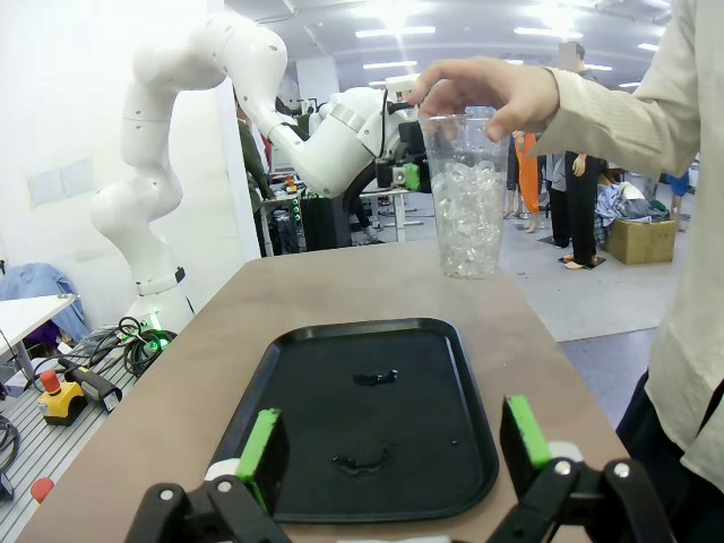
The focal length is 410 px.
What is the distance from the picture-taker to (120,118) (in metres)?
1.711

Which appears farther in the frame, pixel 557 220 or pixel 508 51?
pixel 508 51

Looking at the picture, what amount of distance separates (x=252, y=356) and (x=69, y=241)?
215.7 cm

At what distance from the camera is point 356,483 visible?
33.0 cm

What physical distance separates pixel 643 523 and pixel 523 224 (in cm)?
469.3

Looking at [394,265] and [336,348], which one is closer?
[336,348]

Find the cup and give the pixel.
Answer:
(468, 216)

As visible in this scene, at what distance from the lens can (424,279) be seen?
76.7 centimetres

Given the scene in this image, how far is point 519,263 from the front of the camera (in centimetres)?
322.3

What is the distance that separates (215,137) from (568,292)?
2.423 metres

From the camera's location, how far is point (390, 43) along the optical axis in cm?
501.0

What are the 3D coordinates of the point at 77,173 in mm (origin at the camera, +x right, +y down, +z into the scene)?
(-1597, -617, 1823)

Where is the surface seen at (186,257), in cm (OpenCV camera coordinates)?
(-87.1, -13.0, 187.2)

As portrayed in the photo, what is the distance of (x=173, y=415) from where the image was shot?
44.7 centimetres

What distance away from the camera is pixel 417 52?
16.743ft

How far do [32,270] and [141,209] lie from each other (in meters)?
1.975

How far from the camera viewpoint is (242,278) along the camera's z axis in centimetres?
89.4

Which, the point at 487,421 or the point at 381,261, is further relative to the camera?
the point at 381,261
